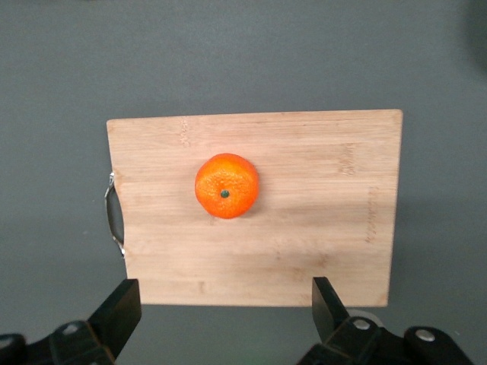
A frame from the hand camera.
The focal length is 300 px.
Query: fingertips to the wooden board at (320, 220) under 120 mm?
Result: no
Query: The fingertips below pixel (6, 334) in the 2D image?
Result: no
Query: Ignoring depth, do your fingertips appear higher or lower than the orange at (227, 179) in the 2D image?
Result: lower
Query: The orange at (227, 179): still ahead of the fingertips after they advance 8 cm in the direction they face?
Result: yes
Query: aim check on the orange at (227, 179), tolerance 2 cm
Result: no
